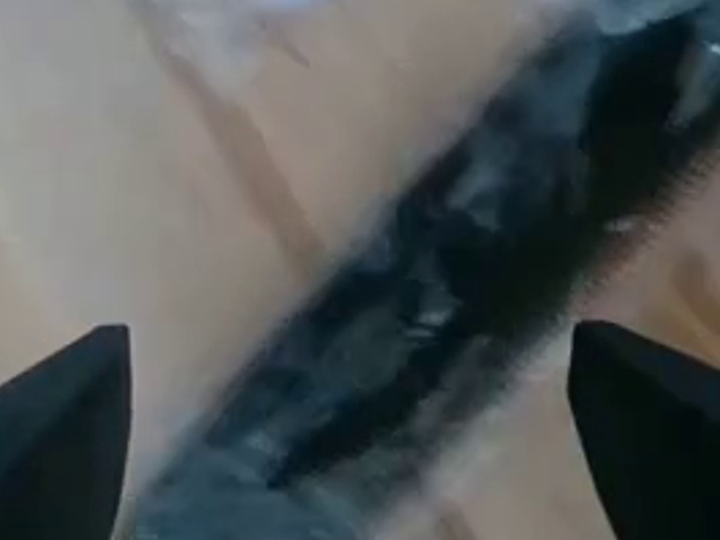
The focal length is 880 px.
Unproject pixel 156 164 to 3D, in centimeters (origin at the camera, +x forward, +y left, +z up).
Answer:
(12.8, 3.0, 1.6)

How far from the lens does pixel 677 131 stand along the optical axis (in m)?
0.12

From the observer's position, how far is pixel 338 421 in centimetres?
12.7

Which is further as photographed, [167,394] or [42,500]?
[167,394]

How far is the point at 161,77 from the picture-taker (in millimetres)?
126

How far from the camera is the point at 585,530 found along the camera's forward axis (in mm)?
128

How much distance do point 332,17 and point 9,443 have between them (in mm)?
75

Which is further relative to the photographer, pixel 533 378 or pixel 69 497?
pixel 533 378

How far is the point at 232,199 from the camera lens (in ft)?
0.42

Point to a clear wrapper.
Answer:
[471, 297]

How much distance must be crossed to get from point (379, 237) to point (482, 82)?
0.03 m

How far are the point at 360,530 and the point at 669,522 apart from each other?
53 millimetres

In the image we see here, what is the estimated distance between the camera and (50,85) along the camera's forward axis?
0.421ft

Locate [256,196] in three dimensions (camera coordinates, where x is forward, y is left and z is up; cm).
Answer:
(12.6, 1.5, 1.1)

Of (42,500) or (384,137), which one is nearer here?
(42,500)

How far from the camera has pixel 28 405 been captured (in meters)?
0.08

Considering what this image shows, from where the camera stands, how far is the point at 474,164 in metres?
0.12

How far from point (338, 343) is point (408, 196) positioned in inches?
0.89
